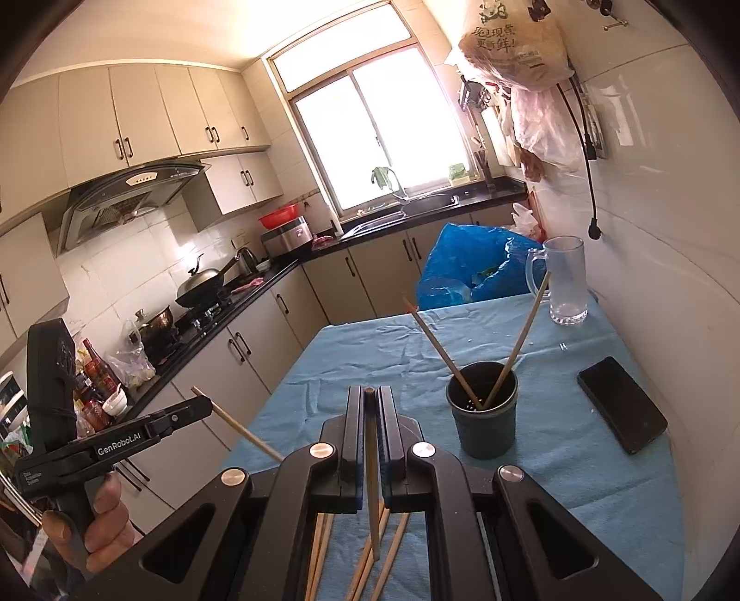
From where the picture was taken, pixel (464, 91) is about 41.2 in away.
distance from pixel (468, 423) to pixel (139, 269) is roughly 69.3 in
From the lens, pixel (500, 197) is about 49.4 in away.
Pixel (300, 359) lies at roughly 27.7 in from the camera.
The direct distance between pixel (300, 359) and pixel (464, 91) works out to 58.7 in.
